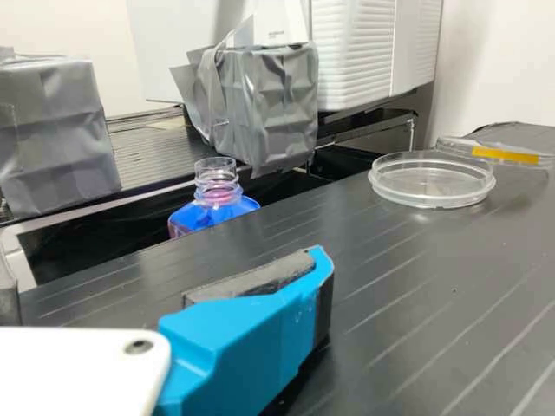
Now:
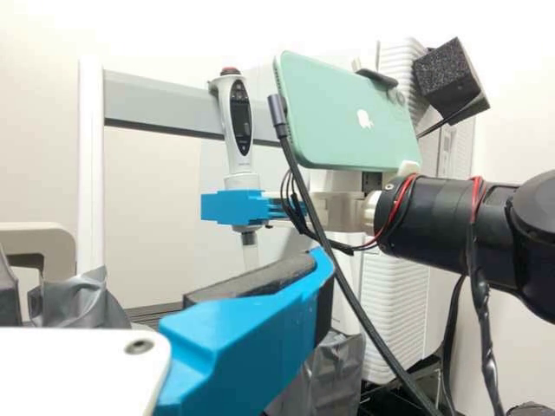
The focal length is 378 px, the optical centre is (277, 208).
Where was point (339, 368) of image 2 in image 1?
[288, 87]
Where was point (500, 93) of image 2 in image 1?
out of view
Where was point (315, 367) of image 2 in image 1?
[257, 81]
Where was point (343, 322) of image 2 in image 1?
[288, 32]
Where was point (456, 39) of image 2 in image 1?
out of view
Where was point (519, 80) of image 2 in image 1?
out of view
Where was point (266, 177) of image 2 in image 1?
out of view
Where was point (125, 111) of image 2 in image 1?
out of view
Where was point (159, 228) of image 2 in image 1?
[99, 30]
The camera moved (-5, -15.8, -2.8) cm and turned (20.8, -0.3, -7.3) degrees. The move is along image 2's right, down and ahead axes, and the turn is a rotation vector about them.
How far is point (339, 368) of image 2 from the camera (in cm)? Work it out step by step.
Match in image 1: (288, 87)
Lens distortion: small
Without the rotation = (288, 87) rotated by (-20.8, 0.3, 7.3) degrees = (295, 230)
Parallax in y = 230 - 368 = -138 px
Pixels from centre = 230 - 208 = 22 px
Depth = (focal length * move down - pixels from centre * move ahead) / parallax = (378 * (-15.8) - 22 * (-2.8)) / (-138) = (-5972.4 - (-61.6)) / (-138) = -5910.8 / (-138) = 42.8 cm
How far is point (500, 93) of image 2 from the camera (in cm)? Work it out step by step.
Match in image 1: out of view, so can't triangulate
Depth by eye ≈ 65.1 cm
